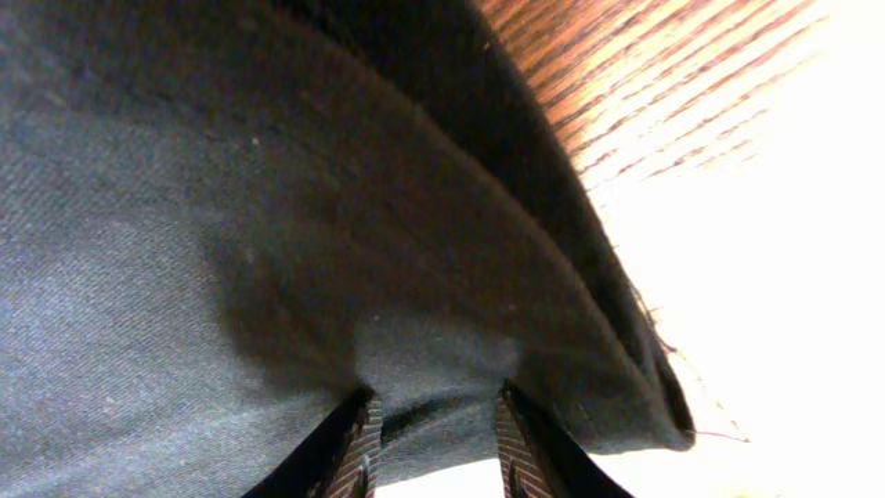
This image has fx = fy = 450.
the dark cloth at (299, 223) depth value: 72 millimeters
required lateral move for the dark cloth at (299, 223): left
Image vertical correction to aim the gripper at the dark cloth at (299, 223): up
